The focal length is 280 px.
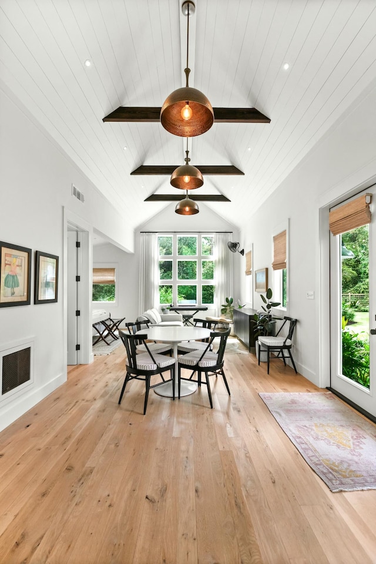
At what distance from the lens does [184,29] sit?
2898 millimetres

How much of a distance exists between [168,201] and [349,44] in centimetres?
564

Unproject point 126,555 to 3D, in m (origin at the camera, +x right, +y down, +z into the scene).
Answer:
(-0.29, 1.30, 1.34)

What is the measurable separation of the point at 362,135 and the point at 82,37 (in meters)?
2.71

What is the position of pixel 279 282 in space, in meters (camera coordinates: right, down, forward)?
(1.74, 0.02, 5.39)

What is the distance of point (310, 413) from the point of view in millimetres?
2848

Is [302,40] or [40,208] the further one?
[40,208]

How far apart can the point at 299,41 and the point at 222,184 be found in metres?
4.36

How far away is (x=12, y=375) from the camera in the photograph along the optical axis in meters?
2.72

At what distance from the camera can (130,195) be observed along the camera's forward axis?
6.48 metres

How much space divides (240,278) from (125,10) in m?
7.04

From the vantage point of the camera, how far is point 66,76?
9.18 ft

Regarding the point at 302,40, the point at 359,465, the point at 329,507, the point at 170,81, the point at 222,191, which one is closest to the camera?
the point at 329,507

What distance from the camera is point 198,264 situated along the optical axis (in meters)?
9.12

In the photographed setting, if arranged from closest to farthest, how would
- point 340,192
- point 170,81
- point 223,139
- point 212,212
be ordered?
1. point 340,192
2. point 170,81
3. point 223,139
4. point 212,212

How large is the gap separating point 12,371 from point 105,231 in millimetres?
3517

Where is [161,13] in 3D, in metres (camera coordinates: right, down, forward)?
(-0.24, -2.51, 2.64)

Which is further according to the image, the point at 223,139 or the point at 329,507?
the point at 223,139

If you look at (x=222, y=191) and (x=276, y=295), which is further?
(x=222, y=191)

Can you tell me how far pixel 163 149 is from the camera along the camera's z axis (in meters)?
5.38

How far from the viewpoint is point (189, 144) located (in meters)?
5.36

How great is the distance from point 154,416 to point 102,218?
3.95 meters

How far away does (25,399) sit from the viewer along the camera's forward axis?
2914mm
